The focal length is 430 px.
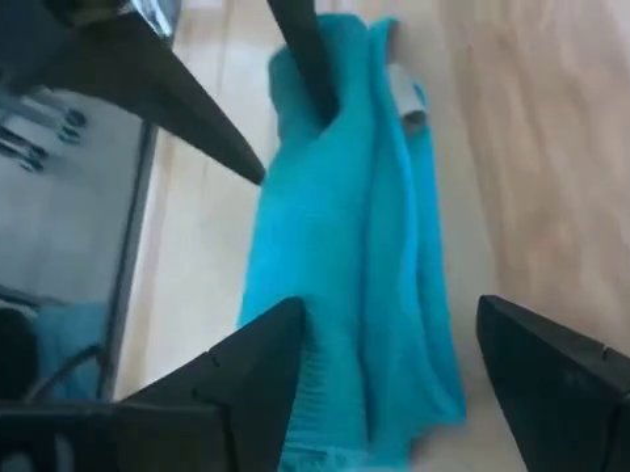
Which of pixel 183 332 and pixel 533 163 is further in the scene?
pixel 183 332

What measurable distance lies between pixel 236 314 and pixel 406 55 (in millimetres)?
121

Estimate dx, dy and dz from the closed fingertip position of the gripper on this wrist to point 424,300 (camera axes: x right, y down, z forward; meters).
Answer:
(0.012, -0.001, 0.010)

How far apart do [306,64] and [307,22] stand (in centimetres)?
1.3

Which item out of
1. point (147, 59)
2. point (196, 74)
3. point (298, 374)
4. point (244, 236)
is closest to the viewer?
point (298, 374)

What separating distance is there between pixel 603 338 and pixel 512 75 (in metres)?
0.086

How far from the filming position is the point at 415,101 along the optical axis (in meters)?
0.144

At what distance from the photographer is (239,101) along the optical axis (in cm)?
22.9

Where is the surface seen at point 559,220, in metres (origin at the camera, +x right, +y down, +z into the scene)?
(0.064, -0.004, 0.107)

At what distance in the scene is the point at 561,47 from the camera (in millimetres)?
126

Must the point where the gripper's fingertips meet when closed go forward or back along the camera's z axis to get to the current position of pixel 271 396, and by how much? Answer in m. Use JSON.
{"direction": "back", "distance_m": 0.030}

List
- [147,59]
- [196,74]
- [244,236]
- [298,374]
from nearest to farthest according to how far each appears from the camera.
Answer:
[298,374]
[147,59]
[244,236]
[196,74]

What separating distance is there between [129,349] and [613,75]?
216 mm

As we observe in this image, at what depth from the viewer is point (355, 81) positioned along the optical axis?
0.489ft

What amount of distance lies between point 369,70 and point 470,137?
4.6 cm

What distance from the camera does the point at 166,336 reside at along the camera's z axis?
0.622 feet

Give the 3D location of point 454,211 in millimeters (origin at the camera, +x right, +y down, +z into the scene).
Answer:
(43, -7, 127)

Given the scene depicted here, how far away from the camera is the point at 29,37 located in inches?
4.66

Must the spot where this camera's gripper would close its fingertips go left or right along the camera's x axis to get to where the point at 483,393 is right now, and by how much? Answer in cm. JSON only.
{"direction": "right", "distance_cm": 2.3}

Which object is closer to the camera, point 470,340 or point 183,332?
point 470,340

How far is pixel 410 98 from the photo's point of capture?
5.70 inches

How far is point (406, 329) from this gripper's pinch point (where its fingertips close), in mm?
9

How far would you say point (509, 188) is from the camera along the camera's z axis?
11.9 cm

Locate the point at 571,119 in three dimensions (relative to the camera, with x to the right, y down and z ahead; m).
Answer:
(0.073, -0.033, 0.115)

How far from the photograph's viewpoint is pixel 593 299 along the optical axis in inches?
3.75

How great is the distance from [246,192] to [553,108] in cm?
12.6
